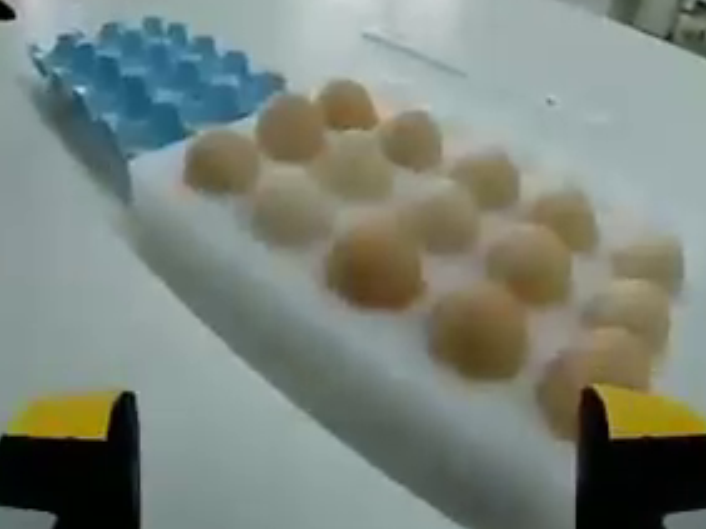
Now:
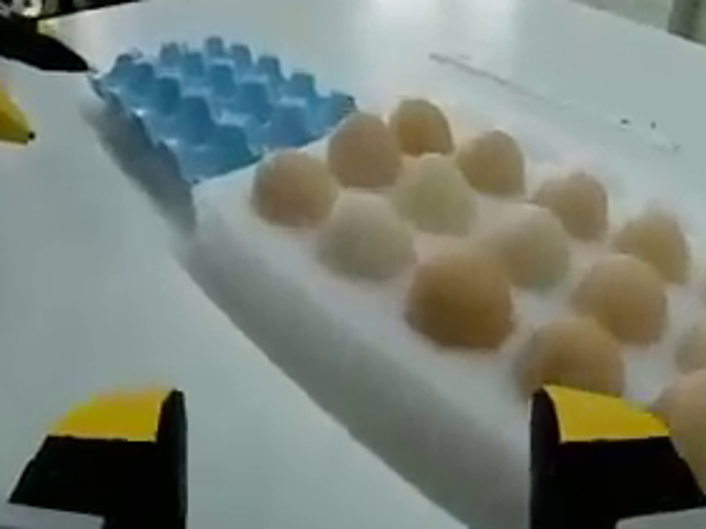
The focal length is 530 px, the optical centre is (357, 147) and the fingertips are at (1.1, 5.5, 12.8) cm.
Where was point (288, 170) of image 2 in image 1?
[218, 146]
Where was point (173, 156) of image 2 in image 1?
[111, 132]
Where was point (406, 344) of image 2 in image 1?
[323, 305]
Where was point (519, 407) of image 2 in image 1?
[429, 362]
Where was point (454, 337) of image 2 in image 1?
[366, 298]
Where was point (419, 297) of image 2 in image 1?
[335, 262]
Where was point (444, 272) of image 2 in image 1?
[359, 239]
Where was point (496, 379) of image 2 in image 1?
[408, 338]
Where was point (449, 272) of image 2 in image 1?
[364, 239]
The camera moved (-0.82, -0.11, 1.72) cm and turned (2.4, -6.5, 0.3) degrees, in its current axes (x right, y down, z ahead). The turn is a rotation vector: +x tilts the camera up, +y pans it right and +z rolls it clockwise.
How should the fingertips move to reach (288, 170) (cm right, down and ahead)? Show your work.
In image 1: (218, 146)
Lens distortion: small
With the camera's turn undone = (218, 146) rotated by (-2.4, 6.5, -0.3) degrees = (281, 169)
Disparity in x = 281 − 288 = -7 px, too small to triangulate
Depth by eye ≈ 25.3 cm
Right of the camera = (x − centre x) × depth ÷ focal length = (288 − 357) × 25.3 ÷ 530 = -3.3 cm
Down from the camera = (y − centre y) × depth ÷ focal length = (170 − 147) × 25.3 ÷ 530 = 1.1 cm
Offset = (right, down, depth) − fingertips = (-3.3, 1.1, 25.3) − (1.1, 5.5, 12.8) = (-4.4, -4.4, 12.5) cm
Between the fingers? no
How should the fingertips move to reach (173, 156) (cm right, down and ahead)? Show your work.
In image 1: (111, 132)
Lens distortion: too large to triangulate
Depth by eye ≈ 29.6 cm
Right of the camera ≈ -10.7 cm
Down from the camera ≈ 0.5 cm
Offset = (right, down, depth) − fingertips = (-10.7, 0.5, 29.6) − (1.1, 5.5, 12.8) = (-11.8, -5.0, 16.8) cm
Between the fingers? no
